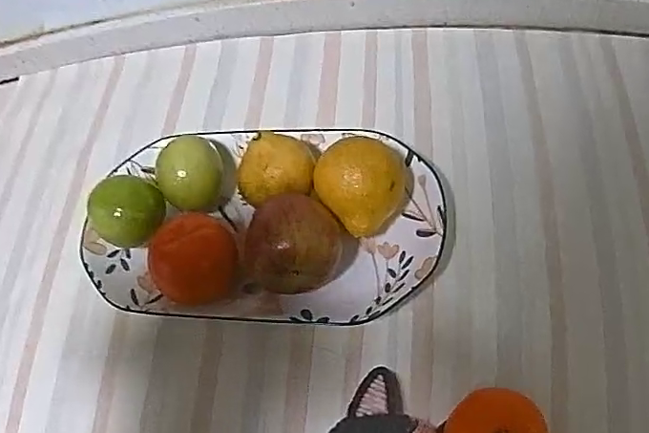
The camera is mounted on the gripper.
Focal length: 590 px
If a pointer moved straight across the picture from left to right, would it pass the lemon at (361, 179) before the orange at (488, 424)? Answer: yes
Which direction word would mislead someone about where the lemon is relative to the orange at (488, 424), left or right? Answer: right
With y measured downward from the top of the image, whose center has the higher y number, the orange at (488, 424) or the lemon? Answer: the orange
